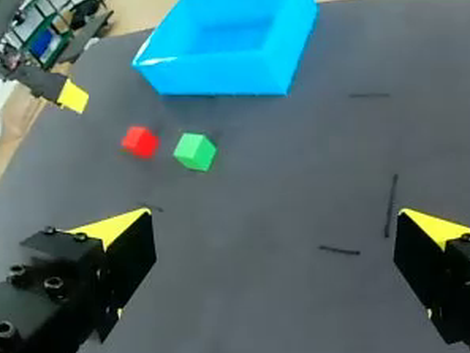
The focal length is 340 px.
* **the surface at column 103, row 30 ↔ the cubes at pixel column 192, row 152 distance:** 319.2 cm.
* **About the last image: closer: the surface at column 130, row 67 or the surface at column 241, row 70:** The surface at column 241, row 70.
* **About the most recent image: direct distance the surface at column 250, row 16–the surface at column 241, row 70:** 16.8 cm.
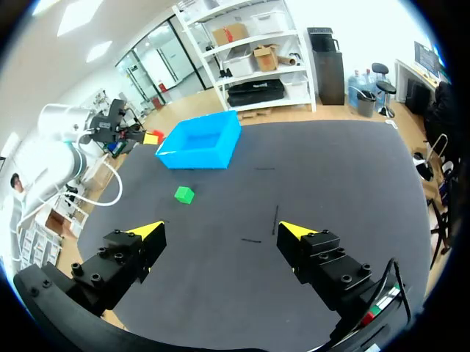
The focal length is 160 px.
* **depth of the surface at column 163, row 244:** 10.2 cm.
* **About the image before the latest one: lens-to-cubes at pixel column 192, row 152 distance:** 36.0 cm.
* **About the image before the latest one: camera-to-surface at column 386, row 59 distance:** 32.6 cm.
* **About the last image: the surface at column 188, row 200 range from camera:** 35.4 cm.
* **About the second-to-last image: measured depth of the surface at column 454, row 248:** 7.1 cm.
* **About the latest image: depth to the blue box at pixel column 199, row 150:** 36.1 cm.
